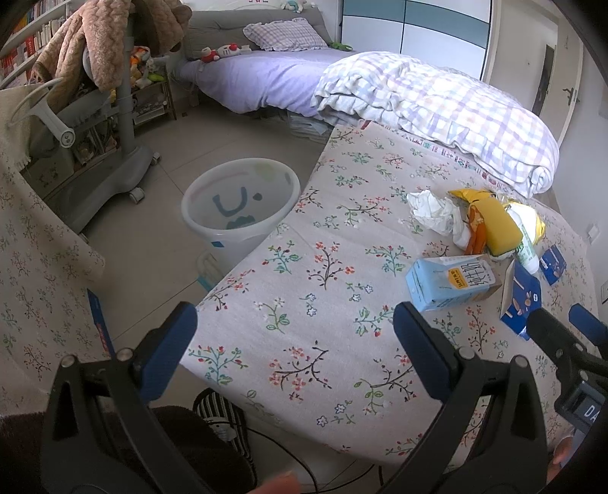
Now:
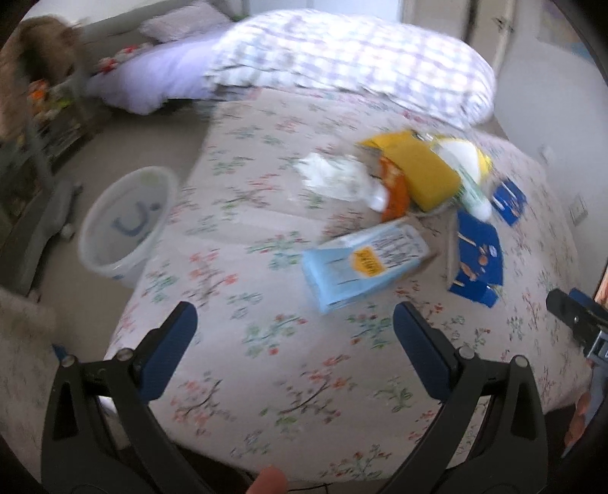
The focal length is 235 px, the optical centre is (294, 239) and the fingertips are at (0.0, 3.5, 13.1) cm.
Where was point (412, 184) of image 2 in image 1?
[489, 232]
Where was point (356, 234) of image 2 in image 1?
[450, 257]
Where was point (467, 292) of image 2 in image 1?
[513, 324]
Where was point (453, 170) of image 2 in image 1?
[518, 228]
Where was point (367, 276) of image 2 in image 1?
[456, 288]
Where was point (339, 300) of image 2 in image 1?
[437, 299]
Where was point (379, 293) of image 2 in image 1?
[456, 306]
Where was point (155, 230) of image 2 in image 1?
[279, 214]
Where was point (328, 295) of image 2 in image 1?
[431, 293]
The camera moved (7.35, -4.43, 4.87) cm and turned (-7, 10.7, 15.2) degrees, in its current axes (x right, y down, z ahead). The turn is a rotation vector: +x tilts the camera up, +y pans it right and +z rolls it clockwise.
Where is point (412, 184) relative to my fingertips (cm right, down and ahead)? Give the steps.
In image 1: (489, 232)
Lens distortion: too large to triangulate
Depth by eye ≈ 21.6 cm
Right of the camera ≈ 12.2 cm
Down from the camera ≈ -5.6 cm
Offset = (right, down, depth) - fingertips = (12.2, -5.6, 21.6) - (0.0, 3.5, 13.1) = (12.2, -9.1, 8.5) cm
Between the fingers? no
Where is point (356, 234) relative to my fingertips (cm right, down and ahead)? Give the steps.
In image 1: (450, 257)
Lens distortion: too large to triangulate
Depth by eye ≈ 20.1 cm
Right of the camera = (x - centre x) * depth / focal length = (356 - 294) * 20.1 / 235 = 5.3 cm
Down from the camera = (y - centre y) * depth / focal length = (234 - 239) * 20.1 / 235 = -0.4 cm
Offset = (right, down, depth) - fingertips = (5.3, -0.4, 20.1) - (0.0, 3.5, 13.1) = (5.3, -3.9, 7.0) cm
Between the fingers? no
